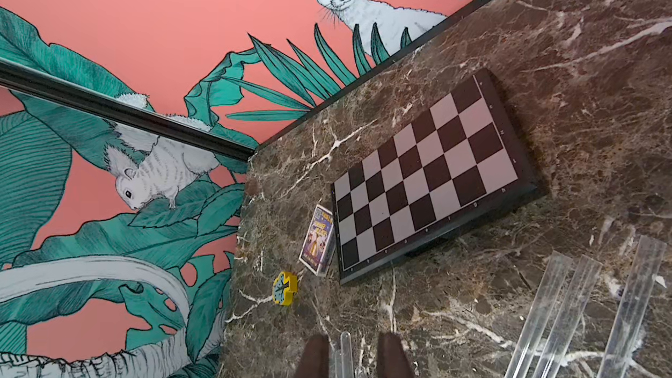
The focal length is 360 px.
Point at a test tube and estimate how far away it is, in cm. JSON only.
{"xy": [636, 292], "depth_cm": 26.8}
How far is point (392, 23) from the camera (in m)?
0.57
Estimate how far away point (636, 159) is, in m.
0.30
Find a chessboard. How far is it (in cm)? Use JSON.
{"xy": [450, 172], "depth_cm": 39.6}
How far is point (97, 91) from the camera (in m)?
0.74
